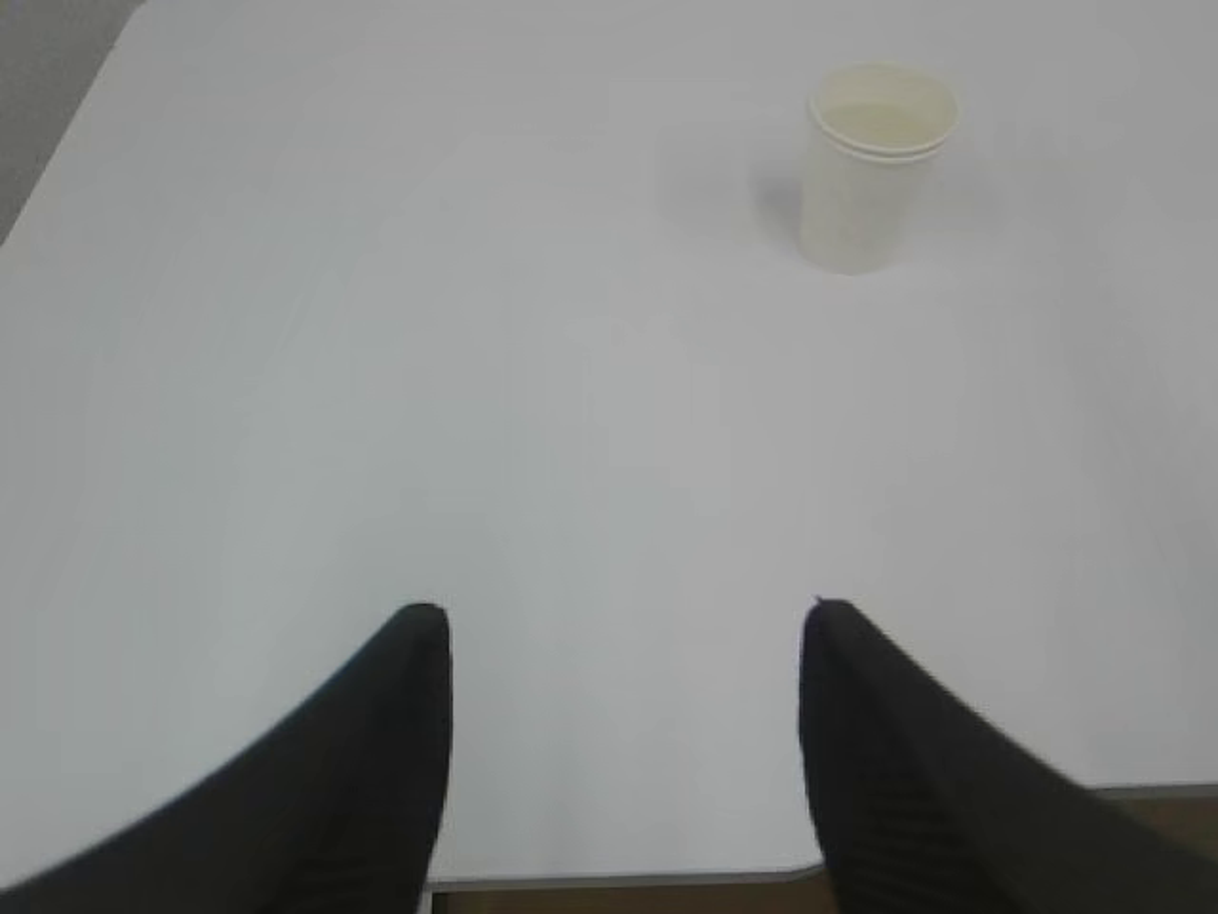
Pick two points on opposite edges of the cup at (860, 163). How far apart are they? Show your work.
Actual size ≈ 5.7 cm
Edges: (810, 141), (917, 190)
Size in pixels = √((917 - 810)² + (190 - 141)²) = 118 px
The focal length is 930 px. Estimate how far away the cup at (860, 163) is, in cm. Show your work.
Distance = focal length · actual size / size in pixels = 930 · 5.7 / 118 = 44.9 cm
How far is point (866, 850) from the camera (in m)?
0.095
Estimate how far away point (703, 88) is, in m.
0.607
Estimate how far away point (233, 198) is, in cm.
53.8
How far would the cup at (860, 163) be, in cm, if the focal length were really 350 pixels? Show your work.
Distance = focal length · actual size / size in pixels = 350 · 5.7 / 118 = 16.9 cm
